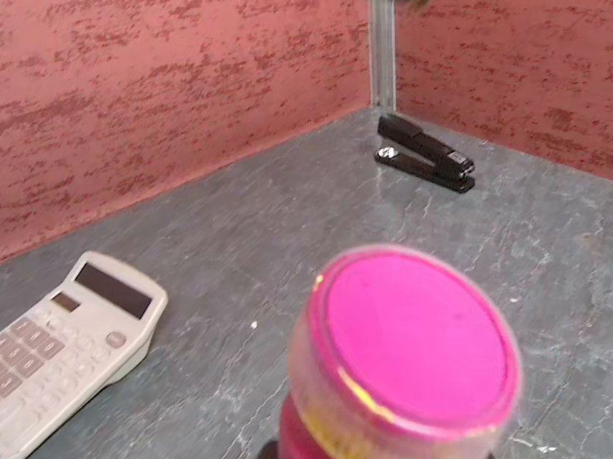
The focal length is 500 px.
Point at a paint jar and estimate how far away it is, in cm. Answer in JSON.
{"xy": [402, 353], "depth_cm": 6.6}
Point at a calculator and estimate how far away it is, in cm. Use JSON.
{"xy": [72, 346], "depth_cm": 39.2}
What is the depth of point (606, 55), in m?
0.657
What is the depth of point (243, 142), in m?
0.753
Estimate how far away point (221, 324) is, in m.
0.441
